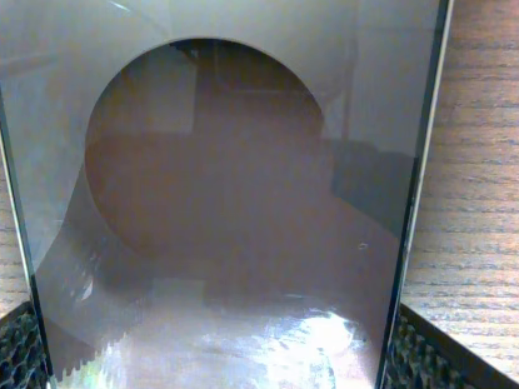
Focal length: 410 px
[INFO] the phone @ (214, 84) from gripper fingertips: 57 millimeters
